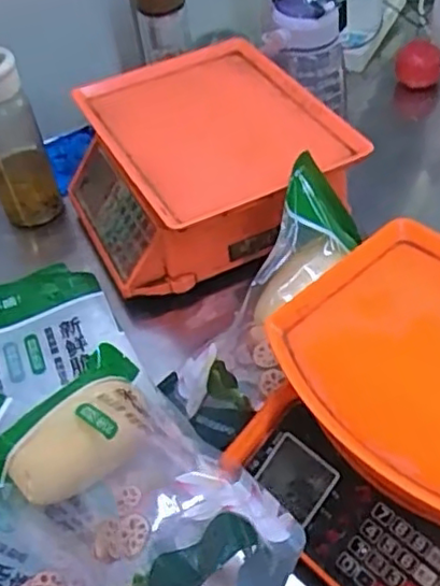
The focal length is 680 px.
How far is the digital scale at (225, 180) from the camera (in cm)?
78.5
